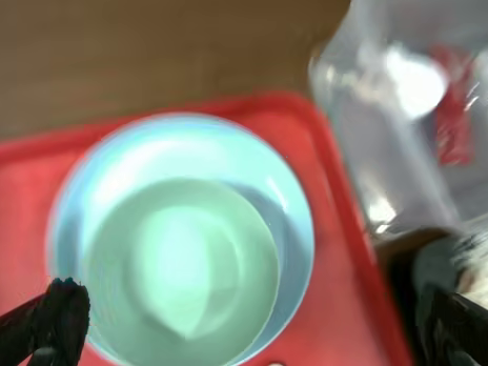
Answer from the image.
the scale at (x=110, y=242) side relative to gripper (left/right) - No scale in this image
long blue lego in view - False
